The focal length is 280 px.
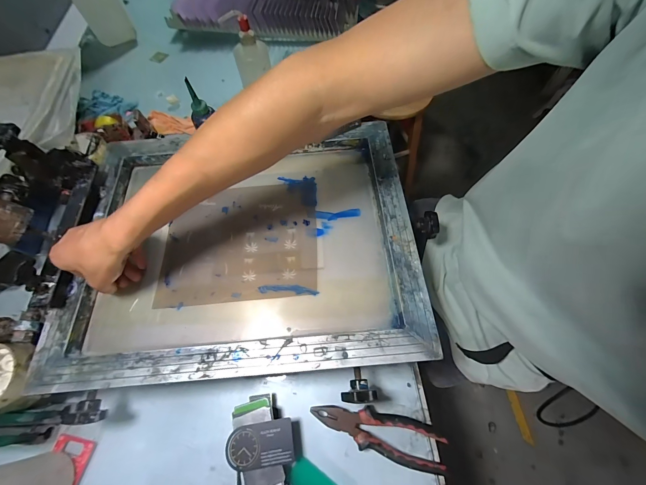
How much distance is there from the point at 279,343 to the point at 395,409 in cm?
22.0

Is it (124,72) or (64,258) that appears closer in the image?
(64,258)

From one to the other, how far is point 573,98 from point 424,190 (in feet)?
5.00

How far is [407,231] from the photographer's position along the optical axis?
1.322ft

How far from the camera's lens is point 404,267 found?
0.38 meters

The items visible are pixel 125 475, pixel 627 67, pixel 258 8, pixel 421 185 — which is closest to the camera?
pixel 627 67

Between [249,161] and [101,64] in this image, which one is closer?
[249,161]

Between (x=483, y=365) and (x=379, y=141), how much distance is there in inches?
15.50

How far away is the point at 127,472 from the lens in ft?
1.30

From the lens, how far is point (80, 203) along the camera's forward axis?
40.7cm

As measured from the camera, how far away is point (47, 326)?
362 mm

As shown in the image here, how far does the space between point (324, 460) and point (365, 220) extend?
1.156 ft

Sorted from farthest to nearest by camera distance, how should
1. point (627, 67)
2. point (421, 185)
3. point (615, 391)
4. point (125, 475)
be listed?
1. point (421, 185)
2. point (125, 475)
3. point (615, 391)
4. point (627, 67)

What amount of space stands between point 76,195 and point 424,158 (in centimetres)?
147.4

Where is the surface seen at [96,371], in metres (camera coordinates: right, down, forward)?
(-0.270, 0.155, 0.334)

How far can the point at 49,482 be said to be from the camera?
1.155ft

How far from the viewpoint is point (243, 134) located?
240 millimetres

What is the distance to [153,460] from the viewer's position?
40.3 cm

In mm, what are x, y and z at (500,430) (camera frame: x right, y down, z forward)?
(672, 709, 1055)

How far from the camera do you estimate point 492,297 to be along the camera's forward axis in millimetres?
367

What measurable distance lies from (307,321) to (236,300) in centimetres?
10.6

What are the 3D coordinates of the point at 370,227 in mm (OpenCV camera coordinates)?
(74, -24, 436)

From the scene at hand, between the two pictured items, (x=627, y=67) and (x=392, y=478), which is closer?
(x=627, y=67)
